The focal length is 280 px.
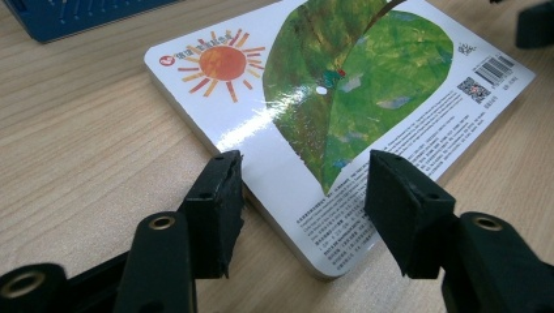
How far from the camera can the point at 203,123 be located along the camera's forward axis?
121mm

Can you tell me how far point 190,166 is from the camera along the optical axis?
4.63 inches

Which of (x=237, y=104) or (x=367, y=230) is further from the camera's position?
(x=237, y=104)

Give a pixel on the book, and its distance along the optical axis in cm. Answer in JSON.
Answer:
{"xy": [340, 111], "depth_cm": 13.5}

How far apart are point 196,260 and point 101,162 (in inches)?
2.73

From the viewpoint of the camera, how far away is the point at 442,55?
17.0 centimetres

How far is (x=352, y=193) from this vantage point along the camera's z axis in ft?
0.348

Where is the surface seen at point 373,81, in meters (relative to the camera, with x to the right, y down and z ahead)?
(0.050, -0.040, 0.149)

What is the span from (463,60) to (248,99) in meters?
0.136

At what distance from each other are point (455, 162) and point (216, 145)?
11.8 cm

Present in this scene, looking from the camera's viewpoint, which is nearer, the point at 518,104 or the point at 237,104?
the point at 237,104

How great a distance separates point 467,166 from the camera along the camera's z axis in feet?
0.467

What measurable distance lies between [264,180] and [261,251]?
2.7cm

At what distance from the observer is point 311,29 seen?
16.1 centimetres

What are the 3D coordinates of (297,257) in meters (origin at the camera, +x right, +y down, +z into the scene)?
(0.007, 0.038, 0.105)

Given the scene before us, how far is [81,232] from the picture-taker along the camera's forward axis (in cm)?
9.8

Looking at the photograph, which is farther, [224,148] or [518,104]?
[518,104]

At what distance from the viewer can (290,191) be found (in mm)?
112
